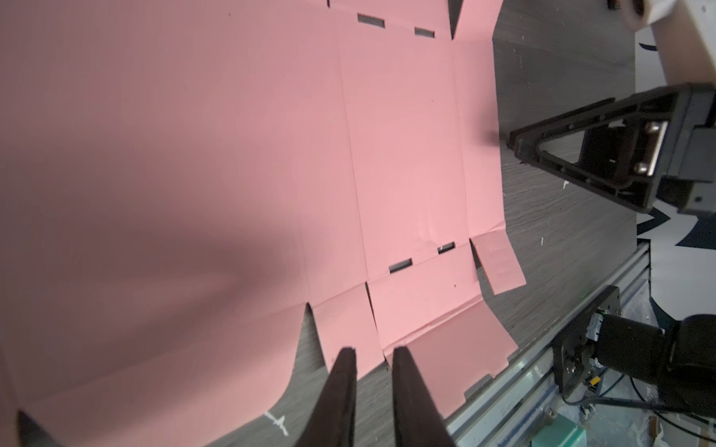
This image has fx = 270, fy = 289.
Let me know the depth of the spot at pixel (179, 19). about 4.3 in
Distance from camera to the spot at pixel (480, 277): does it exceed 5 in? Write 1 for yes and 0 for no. 1
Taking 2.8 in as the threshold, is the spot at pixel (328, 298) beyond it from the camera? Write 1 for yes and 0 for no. 1
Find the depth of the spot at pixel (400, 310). about 7.1 in
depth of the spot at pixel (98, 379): about 4.2 in
